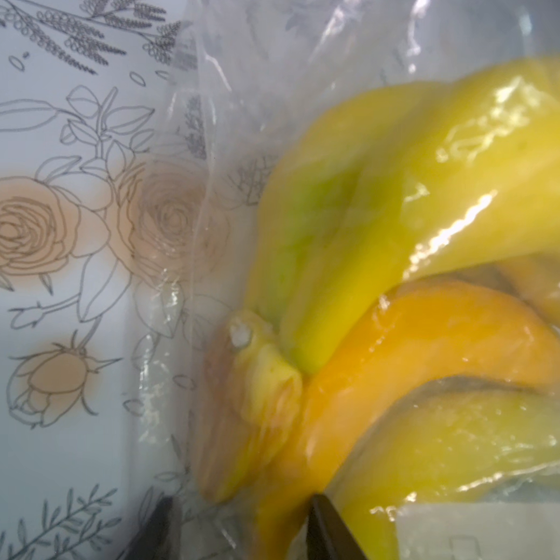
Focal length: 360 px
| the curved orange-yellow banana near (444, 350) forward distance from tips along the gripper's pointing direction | 12 mm |
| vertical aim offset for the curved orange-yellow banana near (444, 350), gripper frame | up: 39 mm |
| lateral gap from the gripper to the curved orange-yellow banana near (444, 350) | right: 50 mm |
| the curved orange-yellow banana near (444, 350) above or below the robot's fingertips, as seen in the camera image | above |
